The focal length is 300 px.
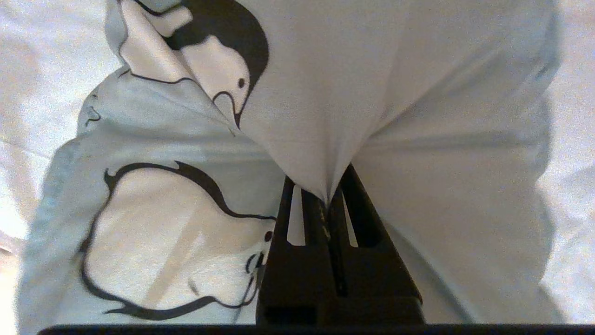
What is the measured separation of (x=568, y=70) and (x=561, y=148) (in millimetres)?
76

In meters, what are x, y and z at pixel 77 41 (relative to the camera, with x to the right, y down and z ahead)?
(-0.253, -0.148, 0.341)

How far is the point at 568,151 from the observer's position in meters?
0.297

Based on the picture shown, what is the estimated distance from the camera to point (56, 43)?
0.344 meters

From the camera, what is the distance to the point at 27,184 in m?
0.355

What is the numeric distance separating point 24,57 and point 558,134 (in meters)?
0.585

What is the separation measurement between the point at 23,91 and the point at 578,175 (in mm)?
605

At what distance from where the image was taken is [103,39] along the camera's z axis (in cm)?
33.9

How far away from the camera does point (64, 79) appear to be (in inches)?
13.53

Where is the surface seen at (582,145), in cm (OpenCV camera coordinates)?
(27.8, -2.5, 29.6)

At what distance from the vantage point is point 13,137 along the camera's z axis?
35.1 cm

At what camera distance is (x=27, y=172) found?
354 mm

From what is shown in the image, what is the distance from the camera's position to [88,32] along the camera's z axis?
340mm

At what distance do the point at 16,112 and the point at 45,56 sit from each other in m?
0.074

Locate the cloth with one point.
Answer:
(321,116)
